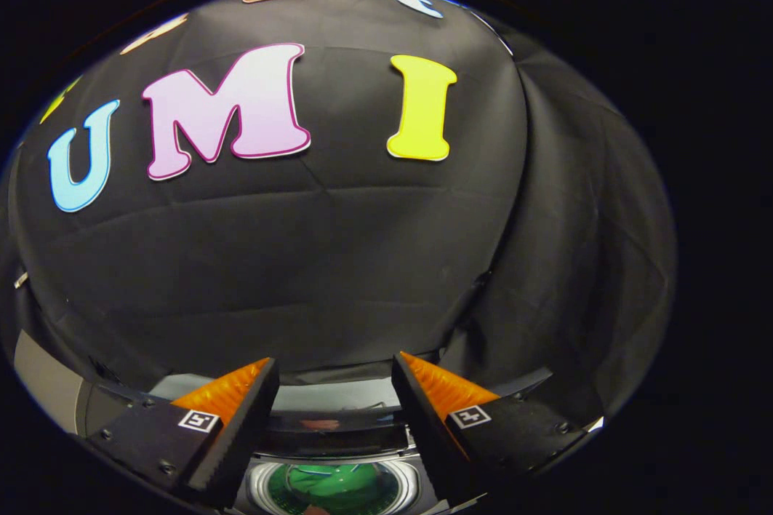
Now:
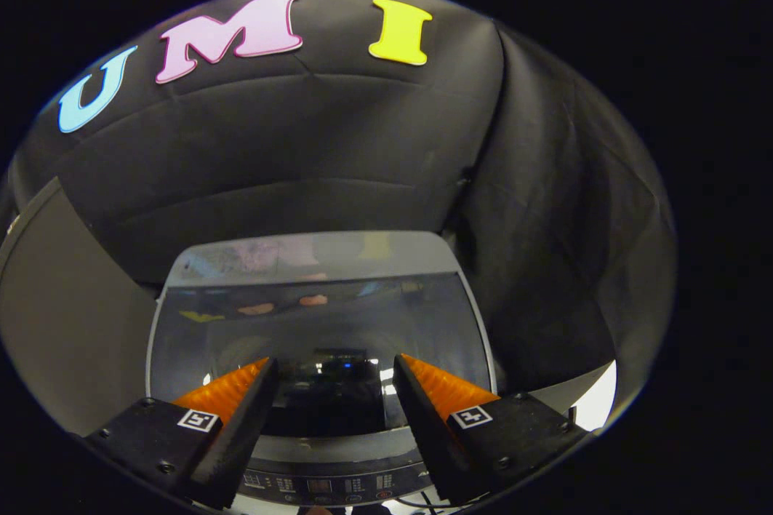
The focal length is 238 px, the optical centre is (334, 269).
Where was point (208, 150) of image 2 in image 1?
[217, 271]
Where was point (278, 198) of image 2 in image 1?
[292, 319]
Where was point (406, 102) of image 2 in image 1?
[423, 215]
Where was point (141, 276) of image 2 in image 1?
[154, 364]
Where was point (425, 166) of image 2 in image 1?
[439, 279]
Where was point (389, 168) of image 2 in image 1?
[403, 286]
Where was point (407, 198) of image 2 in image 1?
[420, 310]
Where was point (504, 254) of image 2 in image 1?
[513, 356]
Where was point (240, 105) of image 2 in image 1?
[246, 225]
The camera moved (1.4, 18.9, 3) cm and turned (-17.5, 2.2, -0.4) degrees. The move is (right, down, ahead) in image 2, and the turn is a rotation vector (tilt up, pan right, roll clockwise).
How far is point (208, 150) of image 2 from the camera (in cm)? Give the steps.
In image 1: (217, 271)
Lens distortion: too large to triangulate
Estimated depth ≈ 46.7 cm
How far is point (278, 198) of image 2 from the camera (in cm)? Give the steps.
In image 1: (292, 319)
Lens distortion: too large to triangulate
Estimated depth ≈ 63.2 cm
